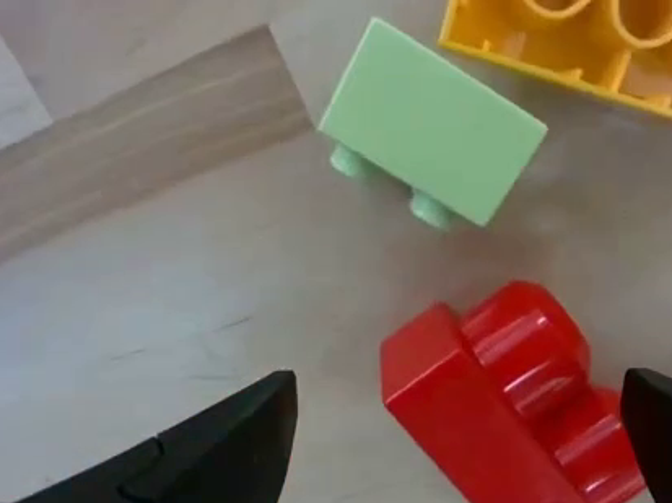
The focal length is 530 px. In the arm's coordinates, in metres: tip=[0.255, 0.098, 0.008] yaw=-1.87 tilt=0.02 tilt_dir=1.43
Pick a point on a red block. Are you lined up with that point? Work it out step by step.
Red block: pixel (516, 432)
Where the gripper would land: (463, 389)
Offset right in the picture ≈ 0.010 m
Offset up in the picture ≈ -0.004 m
Picture right, in the arm's axes = (cos(yaw), sin(yaw)) = (cos(-1.87), sin(-1.87)) = (-0.295, -0.956)
Picture up, in the arm's axes = (-sin(yaw), cos(yaw)) = (0.956, -0.295)
Move = offset right × picture right + offset up × picture up = 0.010 × (-0.295, -0.956) + (-0.004) × (0.956, -0.295) = (-0.007, -0.008) m
New position = tip + move = (0.255, 0.098) + (-0.007, -0.008) = (0.248, 0.090) m
Distance to move = √((-0.007)² + (-0.008)²) = 0.011 m
Lined up (within 0.02 m)? 0.011 < 0.02, so yes
